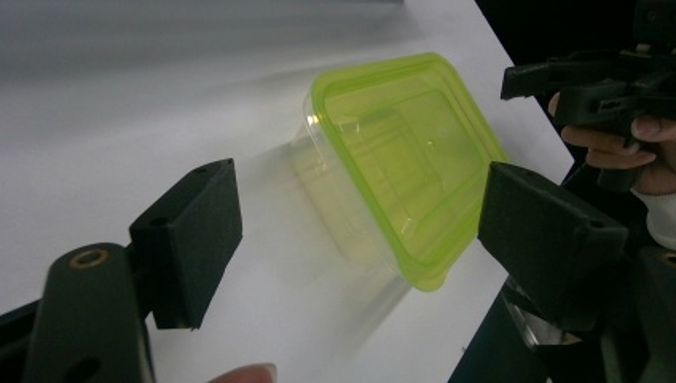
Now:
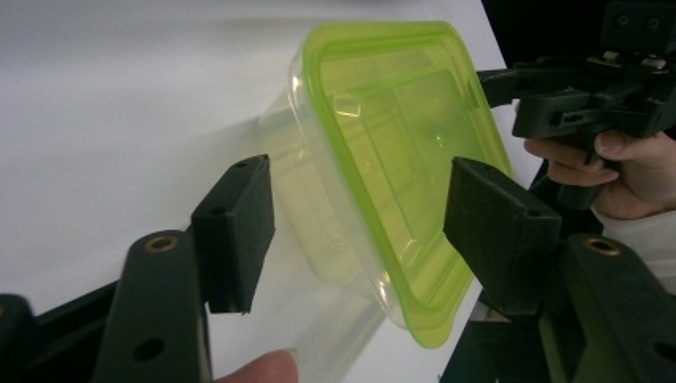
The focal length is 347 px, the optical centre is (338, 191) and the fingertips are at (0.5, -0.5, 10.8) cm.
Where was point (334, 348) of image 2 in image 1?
[361, 312]
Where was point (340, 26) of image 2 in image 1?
[339, 73]
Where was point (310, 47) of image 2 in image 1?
[316, 88]
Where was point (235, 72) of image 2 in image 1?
[271, 112]
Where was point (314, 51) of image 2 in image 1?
[319, 91]
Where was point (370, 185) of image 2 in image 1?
[380, 190]
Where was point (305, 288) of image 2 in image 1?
[334, 264]
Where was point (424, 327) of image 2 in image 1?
[422, 278]
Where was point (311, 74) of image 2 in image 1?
[319, 108]
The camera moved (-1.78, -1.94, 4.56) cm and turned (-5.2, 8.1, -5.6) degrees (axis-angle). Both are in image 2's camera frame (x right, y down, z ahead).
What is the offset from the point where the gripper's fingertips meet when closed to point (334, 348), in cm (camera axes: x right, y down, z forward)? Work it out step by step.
Same point in image 1: (361, 312)
Lens distortion: small
Corrected for the turn = (361, 312) rotated by (5.2, -8.1, 5.6) degrees = (302, 277)
Parallax in y = 277 - 348 = -71 px
Pixels from centre = 277 - 191 = 86 px
Depth = (focal length * move down - pixels from centre * move ahead) / parallax = (347 * (-1.94) - 86 * 4.56) / (-71) = (-673.18 - 392.16) / (-71) = -1065.34 / (-71) = 15.0 cm
Right of the camera = (x - centre x) * depth / focal length = (334 - 338) * 15.0 / 347 = -0.2 cm
Down from the camera = (y - centre y) * depth / focal length = (348 - 191) * 15.0 / 347 = 6.8 cm
From the fingertips = (right, down, depth) - fingertips = (-0.2, 6.8, 15.0) - (0.5, -0.5, 10.8) = (-0.7, 7.3, 4.2) cm
If I closed now, would that point be between the fingertips? no
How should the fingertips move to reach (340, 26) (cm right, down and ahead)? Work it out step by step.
Same point in image 1: (339, 73)
Lens distortion: small
Corrected for the turn = (339, 73) rotated by (5.2, -8.1, 5.6) degrees = (302, 34)
Parallax in x = 302 - 340 = -38 px
Pixels from centre = 302 - 338 = -36 px
Depth = (focal length * move right - pixels from centre * move ahead) / parallax = (347 * (-1.78) - (-36) * 4.56) / (-38) = (-617.66 - (-164.16)) / (-38) = -453.5 / (-38) = 11.9 cm
Right of the camera = (x - centre x) * depth / focal length = (340 - 338) * 11.9 / 347 = 0.1 cm
Down from the camera = (y - centre y) * depth / focal length = (26 - 191) * 11.9 / 347 = -5.7 cm
From the fingertips = (right, down, depth) - fingertips = (0.1, -5.7, 11.9) - (0.5, -0.5, 10.8) = (-0.4, -5.2, 1.1) cm
If I closed now, would that point be between the fingertips? no
